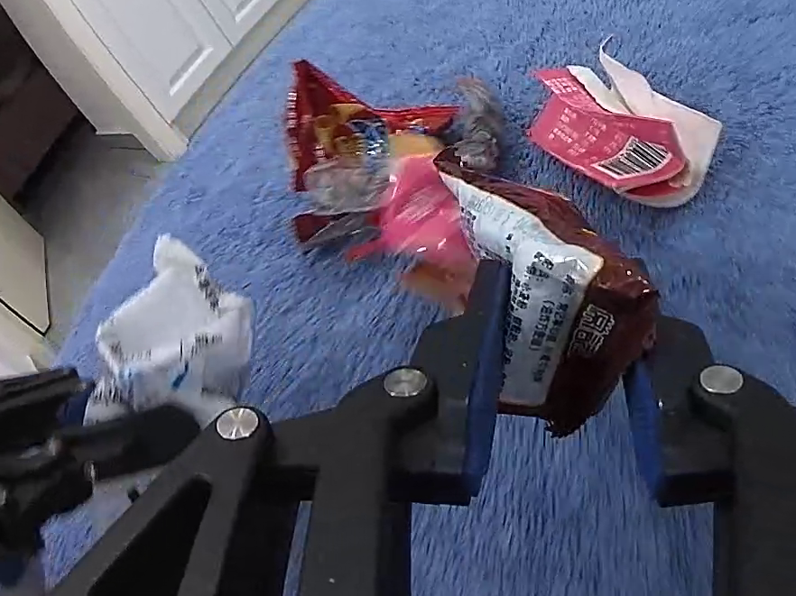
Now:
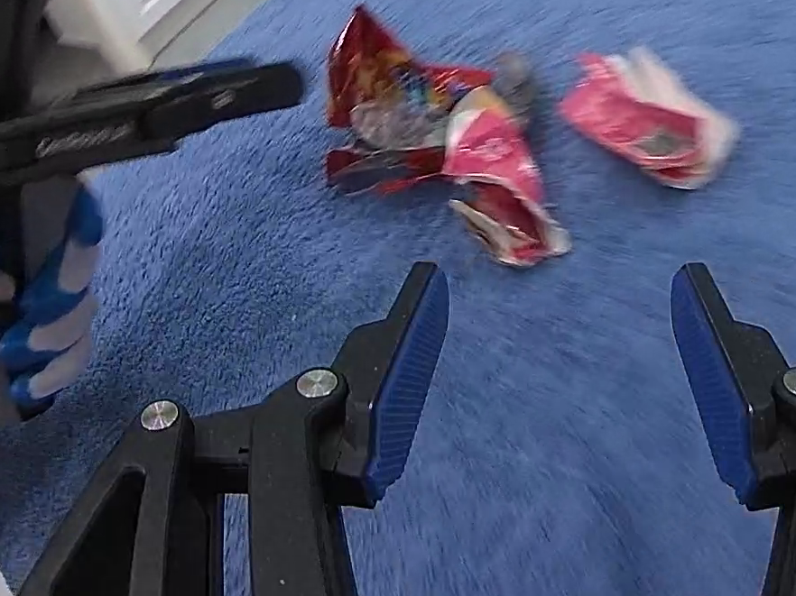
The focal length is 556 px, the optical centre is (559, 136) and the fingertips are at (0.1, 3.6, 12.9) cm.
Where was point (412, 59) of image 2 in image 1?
[372, 106]
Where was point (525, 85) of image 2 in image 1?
[486, 116]
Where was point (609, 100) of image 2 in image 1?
[575, 117]
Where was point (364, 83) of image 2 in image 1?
[323, 141]
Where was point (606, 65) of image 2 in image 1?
[569, 78]
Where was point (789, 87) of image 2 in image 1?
[789, 66]
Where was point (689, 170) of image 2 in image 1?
[669, 184]
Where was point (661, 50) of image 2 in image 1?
[643, 48]
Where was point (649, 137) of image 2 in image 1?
[621, 152]
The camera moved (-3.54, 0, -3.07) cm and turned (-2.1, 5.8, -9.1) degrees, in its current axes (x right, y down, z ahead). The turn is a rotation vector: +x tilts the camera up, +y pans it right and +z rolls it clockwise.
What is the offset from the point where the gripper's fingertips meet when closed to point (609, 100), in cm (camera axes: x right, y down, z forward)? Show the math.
Same point in image 1: (575, 117)
Lens distortion: small
With the camera's turn undone = (575, 117) rotated by (2.1, -5.8, 9.1) degrees = (523, 95)
Shift in x = 523 - 609 = -86 px
Pixels from centre = 523 - 559 = -36 px
Depth = (focal length * move right - pixels from centre * move ahead) / shift = (556 * (-3.54) - (-36) * (-3.07)) / (-86) = (-1968.24 - 110.52) / (-86) = -2078.76 / (-86) = 24.2 cm
Right of the camera = (x - centre x) * depth / focal length = (609 - 559) * 24.2 / 556 = 2.2 cm
Down from the camera = (y - centre y) * depth / focal length = (100 - 136) * 24.2 / 556 = -1.6 cm
From the fingertips = (right, down, depth) - fingertips = (2.2, -1.6, 24.2) - (0.1, 3.6, 12.9) = (2.1, -5.2, 11.3) cm
Is that point where the fingertips would close? no
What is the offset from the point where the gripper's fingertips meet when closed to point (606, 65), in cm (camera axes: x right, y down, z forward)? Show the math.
Same point in image 1: (569, 78)
Lens distortion: small
With the camera's turn undone = (569, 78) rotated by (2.1, -5.8, 9.1) degrees = (524, 55)
Shift in x = 524 - 606 = -82 px
Pixels from centre = 524 - 559 = -35 px
Depth = (focal length * move right - pixels from centre * move ahead) / shift = (556 * (-3.54) - (-35) * (-3.07)) / (-82) = (-1968.24 - 107.45) / (-82) = -2075.69 / (-82) = 25.3 cm
Right of the camera = (x - centre x) * depth / focal length = (606 - 559) * 25.3 / 556 = 2.1 cm
Down from the camera = (y - centre y) * depth / focal length = (65 - 136) * 25.3 / 556 = -3.2 cm
From the fingertips = (right, down, depth) - fingertips = (2.1, -3.2, 25.3) - (0.1, 3.6, 12.9) = (2.0, -6.8, 12.4) cm
Is that point where the fingertips would close? no
